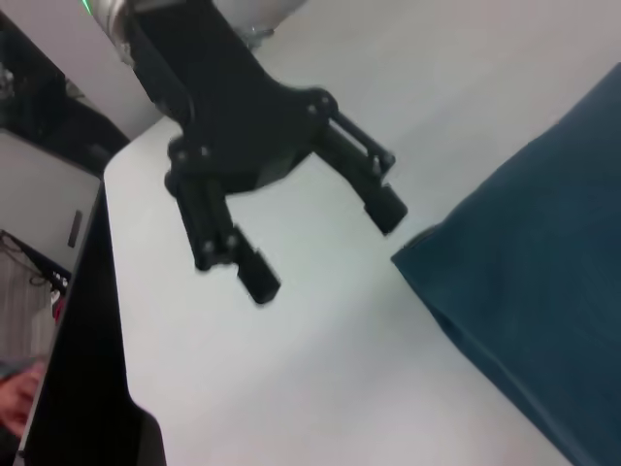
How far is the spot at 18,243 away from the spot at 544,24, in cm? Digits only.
118.9
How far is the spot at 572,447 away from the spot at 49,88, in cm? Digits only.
118.0
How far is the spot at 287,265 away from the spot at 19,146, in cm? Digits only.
100.2
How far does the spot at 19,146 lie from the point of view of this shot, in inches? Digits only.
48.6
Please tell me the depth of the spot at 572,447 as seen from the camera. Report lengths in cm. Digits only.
27.4
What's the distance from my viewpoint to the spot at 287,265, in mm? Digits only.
453
